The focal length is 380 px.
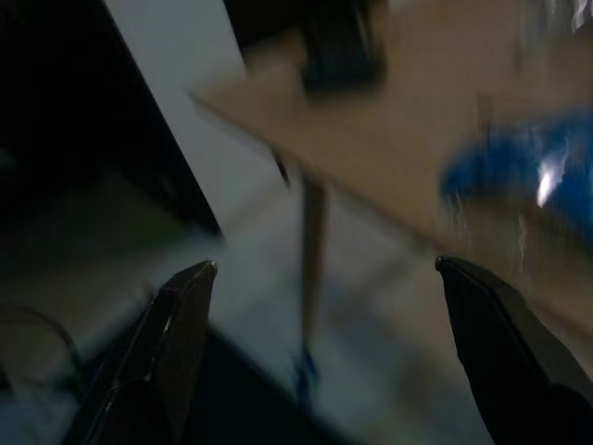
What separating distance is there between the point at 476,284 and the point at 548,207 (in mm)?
128

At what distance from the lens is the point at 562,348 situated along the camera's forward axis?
0.069m

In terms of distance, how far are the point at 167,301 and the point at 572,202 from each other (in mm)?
186

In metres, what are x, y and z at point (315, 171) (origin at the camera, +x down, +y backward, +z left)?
(-0.036, -0.296, -0.015)

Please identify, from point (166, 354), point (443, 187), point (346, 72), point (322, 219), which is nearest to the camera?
point (166, 354)

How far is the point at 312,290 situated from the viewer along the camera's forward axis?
775mm

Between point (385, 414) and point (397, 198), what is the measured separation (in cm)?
81.0

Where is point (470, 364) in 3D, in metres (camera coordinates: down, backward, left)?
(0.035, -0.088, -0.041)

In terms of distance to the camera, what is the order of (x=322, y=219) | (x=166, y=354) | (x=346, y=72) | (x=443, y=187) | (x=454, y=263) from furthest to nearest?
1. (x=322, y=219)
2. (x=346, y=72)
3. (x=443, y=187)
4. (x=454, y=263)
5. (x=166, y=354)

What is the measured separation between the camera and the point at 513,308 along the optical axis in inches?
2.99

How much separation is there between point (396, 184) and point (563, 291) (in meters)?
0.114

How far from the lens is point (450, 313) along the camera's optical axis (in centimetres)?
10.0

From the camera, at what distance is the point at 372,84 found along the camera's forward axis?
0.412 metres

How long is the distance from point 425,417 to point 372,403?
0.123 m

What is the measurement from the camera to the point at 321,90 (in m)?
0.420

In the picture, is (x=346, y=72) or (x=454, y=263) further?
(x=346, y=72)

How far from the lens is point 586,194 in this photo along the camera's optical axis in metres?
0.175

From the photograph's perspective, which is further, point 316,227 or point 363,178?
point 316,227

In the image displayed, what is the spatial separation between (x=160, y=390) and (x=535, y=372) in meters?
0.066

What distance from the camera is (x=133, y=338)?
74 mm

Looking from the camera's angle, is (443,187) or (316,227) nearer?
(443,187)

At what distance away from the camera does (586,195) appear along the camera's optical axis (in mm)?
175

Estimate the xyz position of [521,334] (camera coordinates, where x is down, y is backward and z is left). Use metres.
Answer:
(0.022, -0.071, -0.042)
